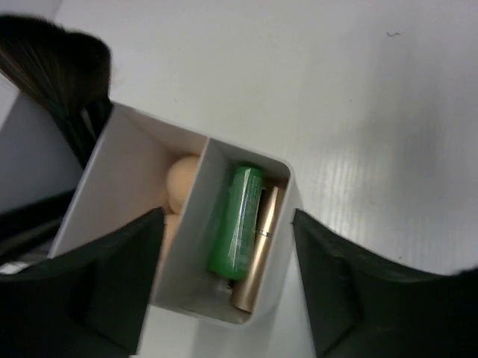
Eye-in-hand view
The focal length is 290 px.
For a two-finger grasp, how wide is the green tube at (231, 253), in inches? 0.9
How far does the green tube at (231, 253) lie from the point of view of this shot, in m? 0.177
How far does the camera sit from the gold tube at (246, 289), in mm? 175
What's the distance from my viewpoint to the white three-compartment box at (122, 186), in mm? 177
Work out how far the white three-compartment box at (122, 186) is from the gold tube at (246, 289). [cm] 9.8
